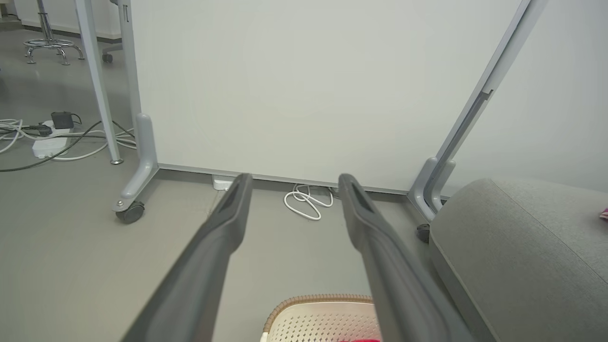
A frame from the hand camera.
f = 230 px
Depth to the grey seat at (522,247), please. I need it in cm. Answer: The camera is 41 centimeters from the grey seat at (522,247).
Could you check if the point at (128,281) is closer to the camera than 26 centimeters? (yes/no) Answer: no
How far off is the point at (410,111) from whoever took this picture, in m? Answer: It's 0.71 meters away.
